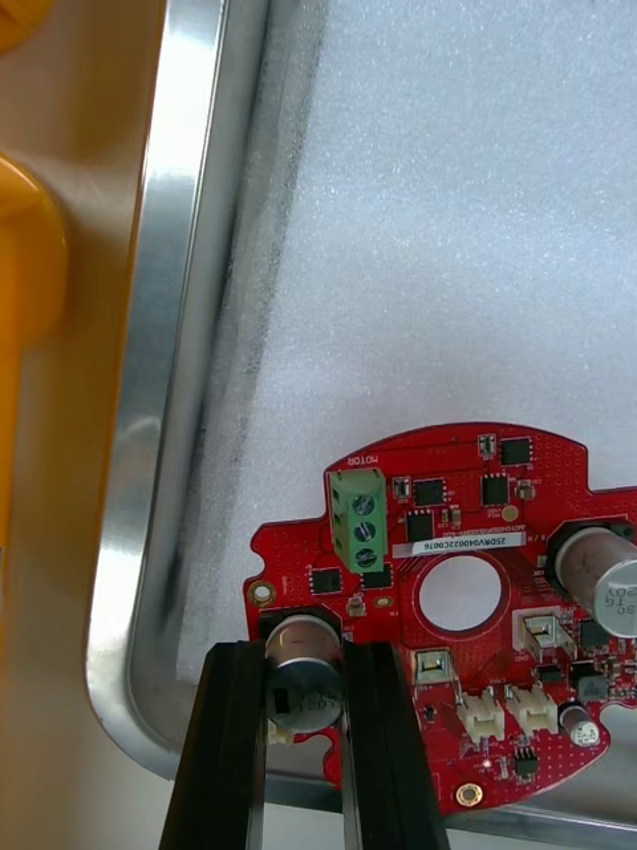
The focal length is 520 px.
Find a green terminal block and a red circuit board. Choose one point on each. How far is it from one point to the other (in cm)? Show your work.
Green terminal block: pixel (358, 506), depth ≈ 10.2 cm
Red circuit board: pixel (554, 482), depth ≈ 11.0 cm
Gap across the image ≈ 4.3 cm
Depth gap = 11.0 - 10.2 = 0.8 cm
Straight-line distance = √(gap across the image² + depth gap²) = √(4.3² + 0.8²) = 4.4 cm
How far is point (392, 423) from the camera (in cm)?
13.9
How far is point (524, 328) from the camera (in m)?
0.133
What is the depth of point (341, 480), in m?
0.106
